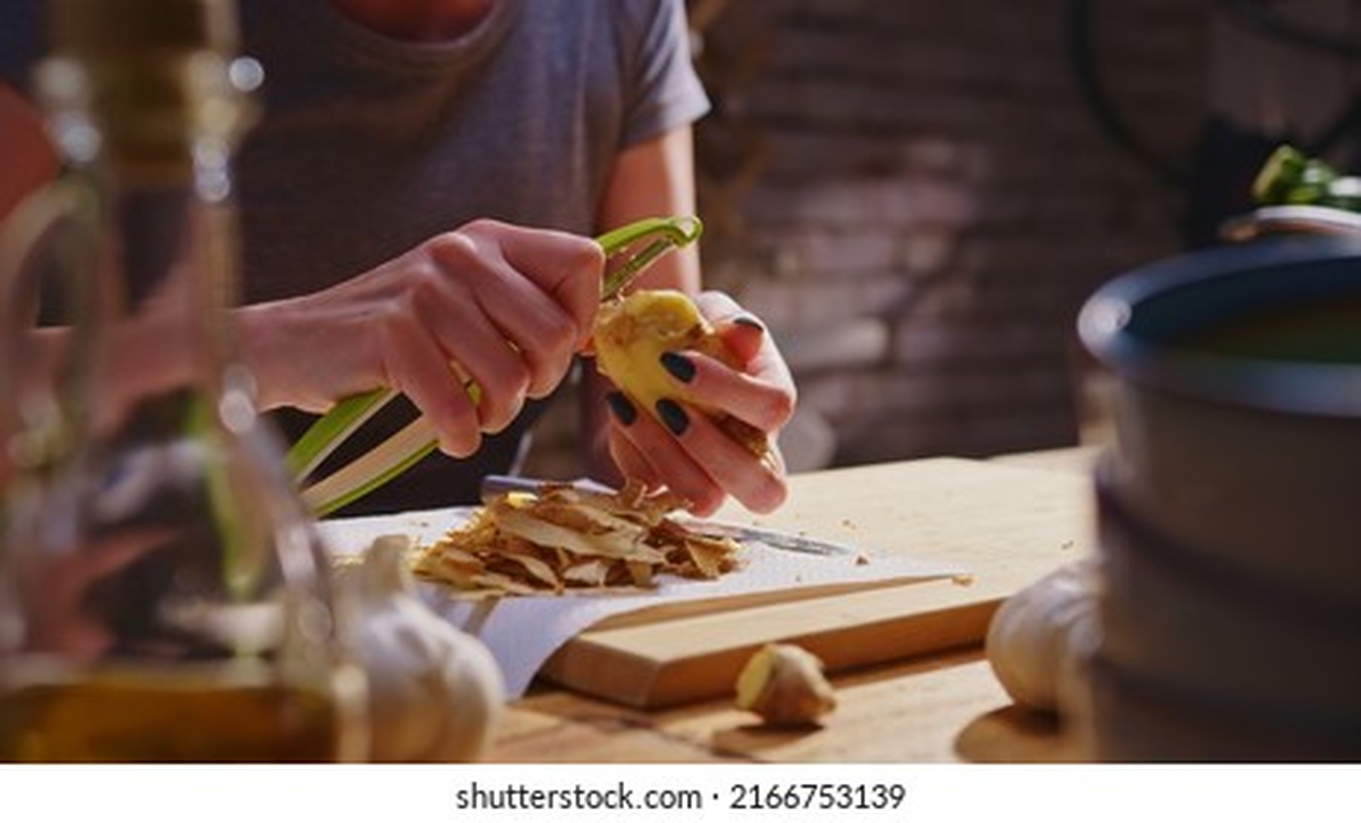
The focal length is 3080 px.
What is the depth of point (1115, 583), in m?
0.783
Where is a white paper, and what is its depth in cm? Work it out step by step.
Pixel: (574, 615)
Edges: (333, 551), (962, 568)
Size in the image = sqrt((962 - 333)**2 + (568 - 551)**2) = 629 px
Real size ~ 23.2 cm
Distance = focal length * real size / size in the image = 3080 * 23.2 / 629 = 113.6 cm
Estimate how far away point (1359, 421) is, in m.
0.735
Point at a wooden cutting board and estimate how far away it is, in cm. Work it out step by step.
Pixel: (853, 618)
Edges: (559, 683), (1089, 489)
Size in the image = sqrt((1089 - 559)**2 + (683 - 489)**2) = 564 px
Real size ~ 21.5 cm
Distance = focal length * real size / size in the image = 3080 * 21.5 / 564 = 117.4 cm
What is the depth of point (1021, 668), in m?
1.024
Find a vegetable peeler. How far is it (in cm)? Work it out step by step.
Pixel: (418, 430)
Edges: (304, 489), (698, 218)
Size in the image = sqrt((698 - 304)**2 + (489 - 218)**2) = 478 px
Real size ~ 20.4 cm
Distance = focal length * real size / size in the image = 3080 * 20.4 / 478 = 131.4 cm
